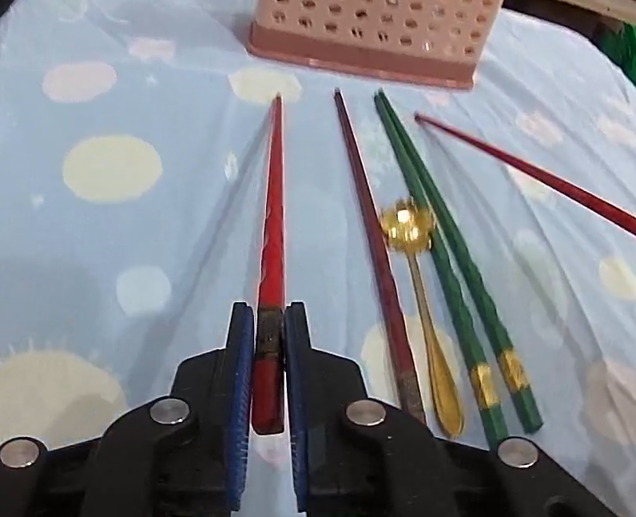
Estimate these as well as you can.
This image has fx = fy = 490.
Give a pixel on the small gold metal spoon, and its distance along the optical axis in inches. (426, 308), 8.8 in
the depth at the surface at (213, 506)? 2.7 in
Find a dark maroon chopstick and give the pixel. (379, 256)
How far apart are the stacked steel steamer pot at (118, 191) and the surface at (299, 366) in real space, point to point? not in the image
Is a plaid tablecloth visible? no
